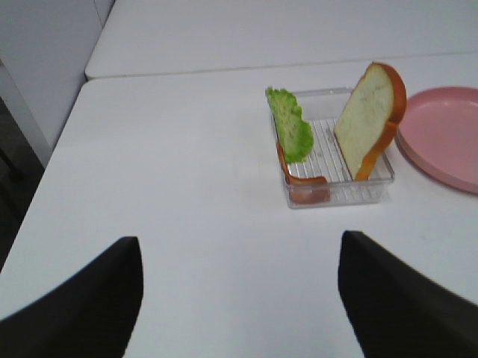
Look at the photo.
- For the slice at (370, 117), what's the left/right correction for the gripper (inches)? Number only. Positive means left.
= -6.9
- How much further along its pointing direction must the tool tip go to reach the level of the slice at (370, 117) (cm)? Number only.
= 35.7
